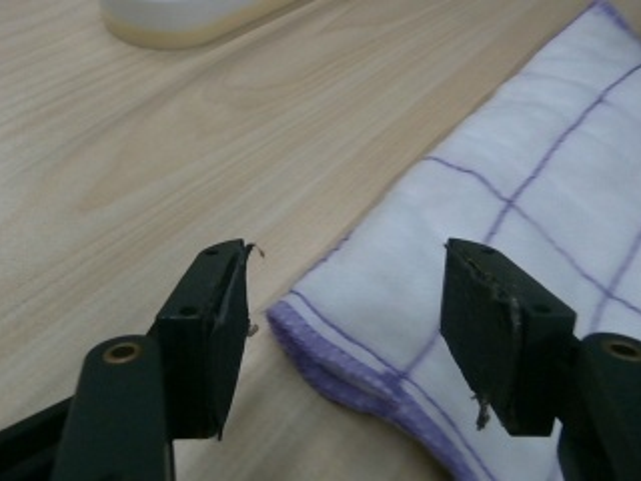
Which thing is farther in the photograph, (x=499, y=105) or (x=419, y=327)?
(x=499, y=105)

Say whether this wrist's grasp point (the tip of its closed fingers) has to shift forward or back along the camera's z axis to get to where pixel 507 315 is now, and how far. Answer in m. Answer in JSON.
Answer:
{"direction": "back", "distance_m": 0.039}

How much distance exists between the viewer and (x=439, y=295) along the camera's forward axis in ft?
0.490

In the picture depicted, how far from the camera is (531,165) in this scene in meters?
0.182

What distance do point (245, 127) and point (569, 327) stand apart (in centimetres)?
15.0

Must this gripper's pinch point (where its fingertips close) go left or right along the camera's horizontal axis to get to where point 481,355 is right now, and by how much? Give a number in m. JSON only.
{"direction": "right", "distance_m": 0.024}

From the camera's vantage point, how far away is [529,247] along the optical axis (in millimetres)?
163

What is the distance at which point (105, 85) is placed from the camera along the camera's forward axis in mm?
191

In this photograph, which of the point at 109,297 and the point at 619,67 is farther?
the point at 619,67

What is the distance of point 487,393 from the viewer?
8.2cm

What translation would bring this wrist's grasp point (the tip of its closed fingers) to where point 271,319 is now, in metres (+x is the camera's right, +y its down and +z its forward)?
(-0.023, 0.017, 0.021)

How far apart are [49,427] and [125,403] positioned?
0.055 ft

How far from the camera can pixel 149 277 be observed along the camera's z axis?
0.140 metres

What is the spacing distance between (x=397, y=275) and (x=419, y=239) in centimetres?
1.8

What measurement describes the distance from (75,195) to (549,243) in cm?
17.8

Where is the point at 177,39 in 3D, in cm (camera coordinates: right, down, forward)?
(-6.9, -9.6, 20.6)

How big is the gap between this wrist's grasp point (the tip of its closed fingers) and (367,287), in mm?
35

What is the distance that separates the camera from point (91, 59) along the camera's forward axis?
200 mm

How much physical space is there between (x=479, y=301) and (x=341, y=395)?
58 millimetres

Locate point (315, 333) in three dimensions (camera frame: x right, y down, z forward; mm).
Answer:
(-2, 28, 133)

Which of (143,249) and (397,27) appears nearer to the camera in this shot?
(143,249)

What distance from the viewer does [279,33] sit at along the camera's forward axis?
23.1cm

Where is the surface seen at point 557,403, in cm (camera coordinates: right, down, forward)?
(4.0, 2.7, 7.3)

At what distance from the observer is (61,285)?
13.5 cm

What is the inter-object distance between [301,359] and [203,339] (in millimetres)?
65

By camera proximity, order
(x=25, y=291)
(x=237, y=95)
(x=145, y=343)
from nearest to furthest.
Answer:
(x=145, y=343) < (x=25, y=291) < (x=237, y=95)

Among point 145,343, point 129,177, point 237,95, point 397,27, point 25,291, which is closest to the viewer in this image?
point 145,343
